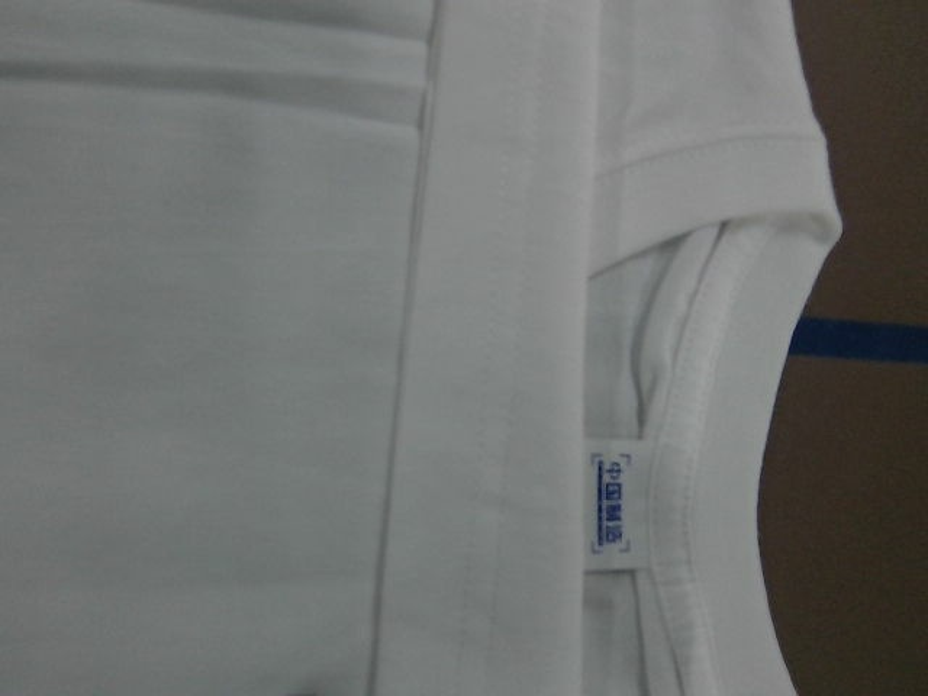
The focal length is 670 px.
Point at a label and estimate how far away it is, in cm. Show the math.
Position in the image: (616, 464)
Opposite edges: (615, 568), (619, 439)
Span in the image = √((619 − 615)² + (568 − 439)²) = 129 px
Actual span ≈ 3.0 cm
Depth = focal length × actual span / span in the image = 670 × 3.0 / 129 = 15.6 cm
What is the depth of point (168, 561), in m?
0.138
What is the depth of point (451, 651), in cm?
14.6
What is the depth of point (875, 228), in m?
0.175
